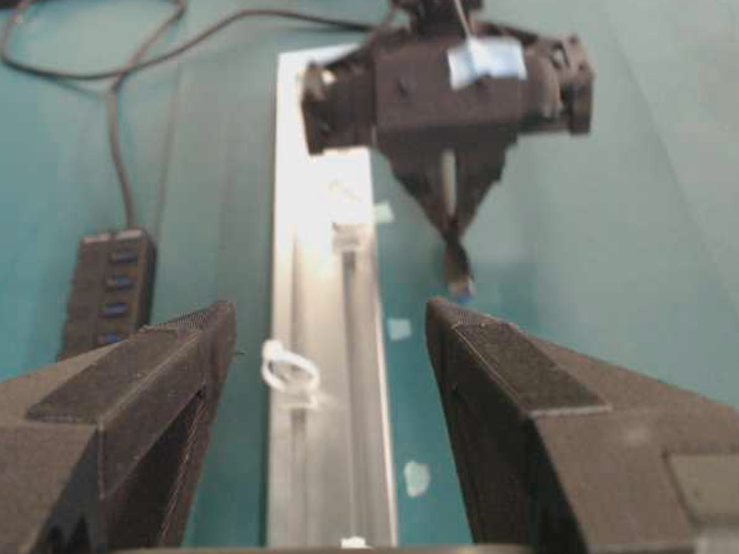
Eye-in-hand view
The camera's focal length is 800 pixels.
### Estimate the distance from the camera to the spot at column 261, row 293. Round it. Write numbers in words.
forty-nine centimetres

### Estimate the distance from the camera to the spot at column 495, row 3. Round it. Write numbers in words.
sixty-three centimetres

### Estimate the distance from the camera to the spot at column 94, row 28. Round it. Write numbers in words.
sixty-eight centimetres

### Estimate the distance from the camera to the spot at column 594, row 518. Round it. Write numbers in words.
seven centimetres

### Estimate the distance from the camera to the spot at column 379, row 256. Round it. Write numbers in words.
fifty centimetres

### Estimate the distance from the camera to the spot at column 720, row 188. Round it. Write numbers in words.
fifty centimetres

